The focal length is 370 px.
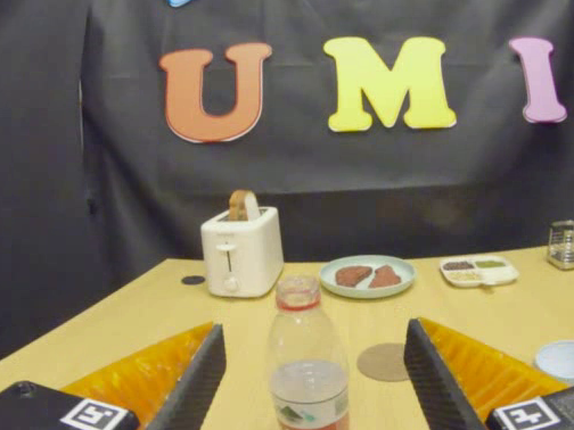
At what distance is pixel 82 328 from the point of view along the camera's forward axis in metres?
0.559

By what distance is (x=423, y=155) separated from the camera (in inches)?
35.62

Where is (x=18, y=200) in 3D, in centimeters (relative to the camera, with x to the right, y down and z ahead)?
(-69.3, -2.4, 78.0)

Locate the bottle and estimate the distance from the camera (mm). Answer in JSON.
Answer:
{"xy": [310, 377], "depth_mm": 235}

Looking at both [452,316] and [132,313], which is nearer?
[452,316]

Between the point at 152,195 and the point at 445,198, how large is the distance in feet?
2.601

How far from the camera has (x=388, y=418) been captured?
340mm

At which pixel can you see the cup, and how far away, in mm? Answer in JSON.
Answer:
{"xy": [570, 358], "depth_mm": 268}

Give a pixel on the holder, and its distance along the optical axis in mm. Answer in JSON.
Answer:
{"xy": [567, 245], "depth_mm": 632}

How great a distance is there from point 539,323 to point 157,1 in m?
1.351

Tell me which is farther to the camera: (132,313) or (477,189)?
(477,189)

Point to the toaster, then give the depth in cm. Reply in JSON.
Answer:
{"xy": [242, 251], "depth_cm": 67.9}

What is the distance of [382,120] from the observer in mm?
909

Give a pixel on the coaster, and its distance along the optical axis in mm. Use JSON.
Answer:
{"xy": [384, 362], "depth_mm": 451}

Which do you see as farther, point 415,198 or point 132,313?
point 415,198

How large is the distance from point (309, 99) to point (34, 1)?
0.916m

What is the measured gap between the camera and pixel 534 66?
83.3 cm

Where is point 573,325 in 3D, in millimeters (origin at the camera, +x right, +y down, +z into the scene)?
(438, 213, 430)

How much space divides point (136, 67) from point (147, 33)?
0.449 feet

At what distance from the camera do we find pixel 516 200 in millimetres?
902

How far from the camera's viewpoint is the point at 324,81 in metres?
0.916

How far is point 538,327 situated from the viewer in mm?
457
